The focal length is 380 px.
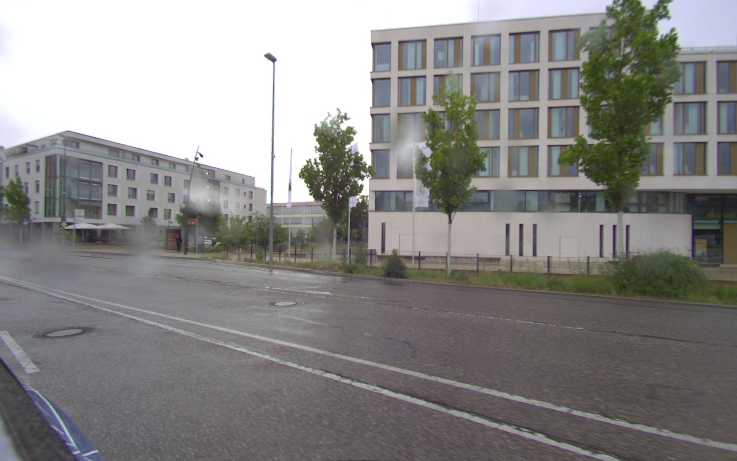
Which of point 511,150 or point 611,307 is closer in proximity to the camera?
point 611,307

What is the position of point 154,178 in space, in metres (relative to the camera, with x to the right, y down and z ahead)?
(-37.89, -8.90, 69.59)

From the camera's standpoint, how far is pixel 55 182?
54.2m

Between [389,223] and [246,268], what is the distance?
61.5ft

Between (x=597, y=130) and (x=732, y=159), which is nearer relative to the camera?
(x=597, y=130)

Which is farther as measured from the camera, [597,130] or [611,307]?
[597,130]

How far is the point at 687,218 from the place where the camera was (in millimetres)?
33187

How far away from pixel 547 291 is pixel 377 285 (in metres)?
4.63

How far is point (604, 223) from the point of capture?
33.0 meters

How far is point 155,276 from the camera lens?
572 inches

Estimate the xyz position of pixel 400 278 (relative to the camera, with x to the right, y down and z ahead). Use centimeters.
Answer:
(118, 152, 1213)

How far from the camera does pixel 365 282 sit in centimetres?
1257

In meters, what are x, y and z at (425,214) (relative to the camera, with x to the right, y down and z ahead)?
(5.64, -1.33, 34.69)

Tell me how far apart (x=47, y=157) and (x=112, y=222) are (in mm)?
12128

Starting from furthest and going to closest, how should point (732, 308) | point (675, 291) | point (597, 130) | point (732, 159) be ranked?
point (732, 159) → point (597, 130) → point (675, 291) → point (732, 308)

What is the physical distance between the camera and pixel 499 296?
31.3ft

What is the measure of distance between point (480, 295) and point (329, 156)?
327 inches

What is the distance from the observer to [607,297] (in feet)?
28.0

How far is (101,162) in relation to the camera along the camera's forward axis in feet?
197

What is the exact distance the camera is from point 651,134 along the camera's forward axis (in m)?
9.15

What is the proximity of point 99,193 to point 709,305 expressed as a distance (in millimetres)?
71701

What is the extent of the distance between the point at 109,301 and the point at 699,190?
42.2 metres

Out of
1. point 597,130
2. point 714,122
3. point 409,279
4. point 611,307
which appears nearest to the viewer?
point 611,307
